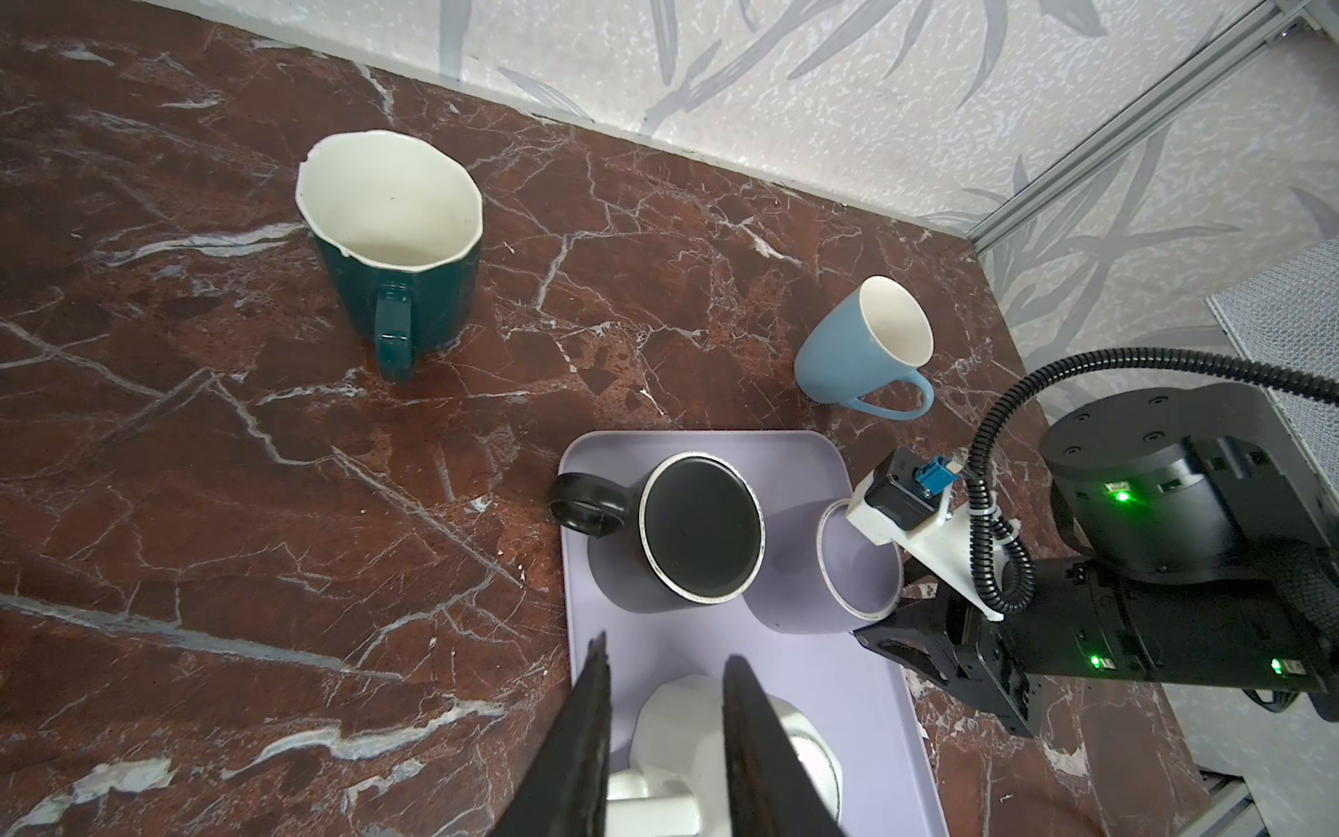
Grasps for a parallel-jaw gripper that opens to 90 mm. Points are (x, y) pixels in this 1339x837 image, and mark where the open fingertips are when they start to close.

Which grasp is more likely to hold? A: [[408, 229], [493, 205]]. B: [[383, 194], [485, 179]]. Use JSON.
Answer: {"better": "A", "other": "finger_hits_object"}

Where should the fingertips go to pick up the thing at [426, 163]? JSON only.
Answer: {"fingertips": [[327, 292], [491, 248]]}

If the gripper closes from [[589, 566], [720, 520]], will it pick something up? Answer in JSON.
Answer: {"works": false, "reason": "finger_hits_object"}

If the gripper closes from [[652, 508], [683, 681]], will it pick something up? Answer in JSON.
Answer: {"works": false, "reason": "finger_hits_object"}

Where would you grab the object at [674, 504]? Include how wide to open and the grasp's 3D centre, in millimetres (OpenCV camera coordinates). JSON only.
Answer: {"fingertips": [[631, 470], [693, 623]], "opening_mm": 90, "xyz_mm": [-3, 71, 278]}

